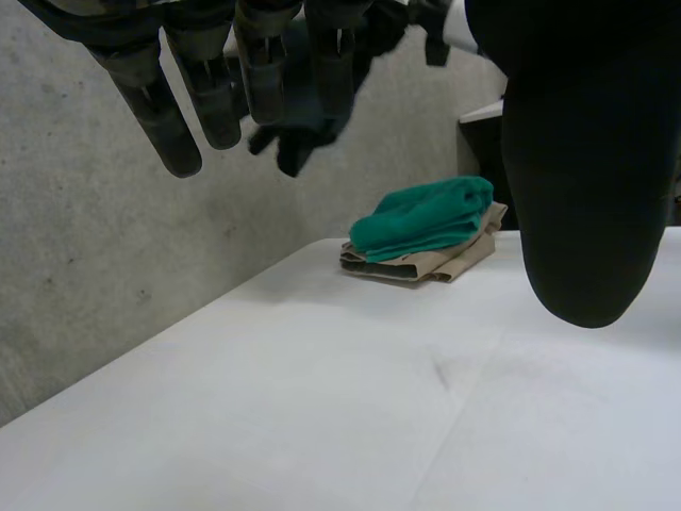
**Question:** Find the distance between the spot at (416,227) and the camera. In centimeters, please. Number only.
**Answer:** 60.6

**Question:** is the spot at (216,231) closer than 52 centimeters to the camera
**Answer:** Nope

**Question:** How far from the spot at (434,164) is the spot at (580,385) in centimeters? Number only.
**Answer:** 126.6

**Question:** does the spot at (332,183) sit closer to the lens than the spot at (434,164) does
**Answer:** Yep

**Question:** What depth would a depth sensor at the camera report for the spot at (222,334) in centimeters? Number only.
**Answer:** 63.6

